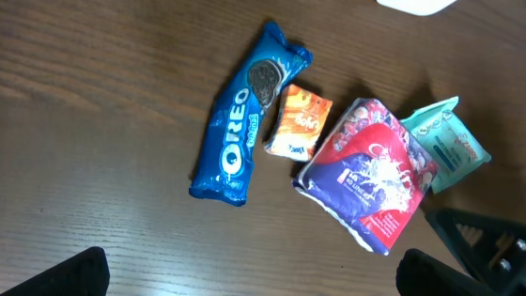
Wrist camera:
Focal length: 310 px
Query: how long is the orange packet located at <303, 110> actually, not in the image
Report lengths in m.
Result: about 0.07 meters
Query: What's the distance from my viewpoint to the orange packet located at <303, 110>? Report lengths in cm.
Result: about 32 centimeters
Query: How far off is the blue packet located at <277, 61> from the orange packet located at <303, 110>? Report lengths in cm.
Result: about 6 centimeters
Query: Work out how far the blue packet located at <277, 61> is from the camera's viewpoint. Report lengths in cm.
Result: about 31 centimeters
